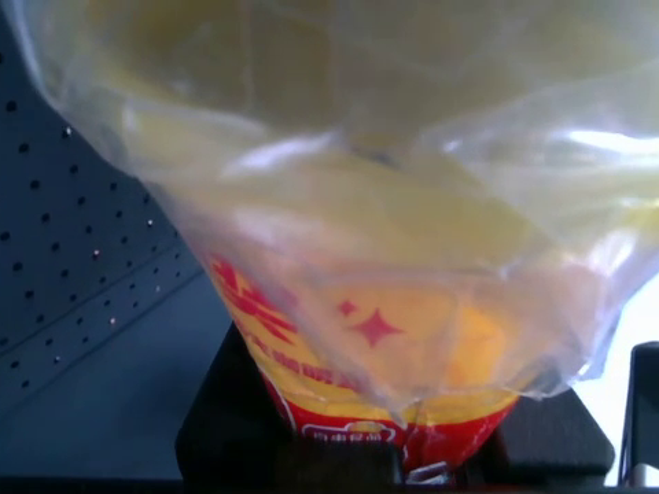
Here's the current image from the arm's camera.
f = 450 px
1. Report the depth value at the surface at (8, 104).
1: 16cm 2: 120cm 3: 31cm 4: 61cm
3
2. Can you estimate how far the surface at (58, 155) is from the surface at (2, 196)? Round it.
5cm.
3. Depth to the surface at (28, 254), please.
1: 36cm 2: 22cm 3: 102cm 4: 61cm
1
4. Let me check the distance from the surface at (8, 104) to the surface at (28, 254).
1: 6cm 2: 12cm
2
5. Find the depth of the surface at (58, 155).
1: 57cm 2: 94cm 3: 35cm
3
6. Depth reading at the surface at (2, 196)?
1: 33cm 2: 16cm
1
